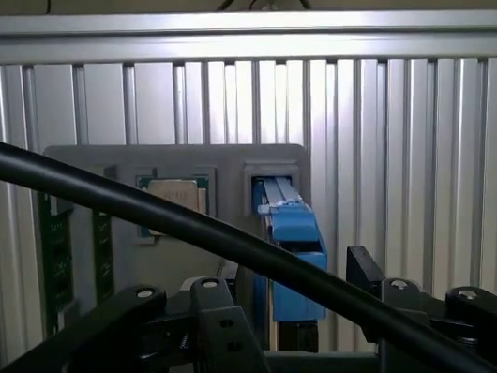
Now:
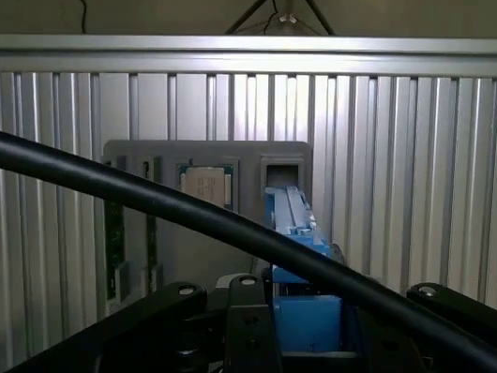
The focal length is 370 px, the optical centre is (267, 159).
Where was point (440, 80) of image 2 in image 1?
[464, 61]
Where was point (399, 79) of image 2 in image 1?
[413, 62]
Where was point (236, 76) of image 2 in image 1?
[211, 64]
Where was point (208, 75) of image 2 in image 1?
[175, 64]
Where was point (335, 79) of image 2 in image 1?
[335, 64]
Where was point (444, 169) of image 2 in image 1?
[472, 171]
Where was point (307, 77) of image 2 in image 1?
[299, 62]
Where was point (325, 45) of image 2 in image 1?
[321, 22]
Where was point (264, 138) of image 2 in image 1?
[249, 140]
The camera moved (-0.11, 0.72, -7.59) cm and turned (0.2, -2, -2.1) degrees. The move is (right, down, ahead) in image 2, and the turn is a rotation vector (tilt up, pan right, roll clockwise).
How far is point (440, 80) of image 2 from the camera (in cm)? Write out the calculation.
In image 1: (464, 61)
Lens distortion: small
With the camera's turn undone = (464, 61) rotated by (-0.2, 2, 2.1) degrees = (484, 68)
Disparity in x = 484 - 440 = 44 px
Pixels from centre = 484 - 267 = 217 px
Depth = (focal length · move right - pixels from centre · move ahead) / disparity = (370 · (-0.11) - 217 · (-7.59)) / 44 = (-40.7 - (-1647.03)) / 44 = 1606.33 / 44 = 36.5 cm
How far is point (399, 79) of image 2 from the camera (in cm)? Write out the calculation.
In image 1: (413, 62)
Lens distortion: small
With the camera's turn undone = (413, 62) rotated by (-0.2, 2, 2.1) degrees = (432, 68)
Disparity in x = 432 - 399 = 33 px
Pixels from centre = 432 - 267 = 165 px
Depth = (focal length · move right - pixels from centre · move ahead) / disparity = (370 · (-0.11) - 165 · (-7.59)) / 33 = (-40.7 - (-1252.35)) / 33 = 1211.65 / 33 = 36.7 cm
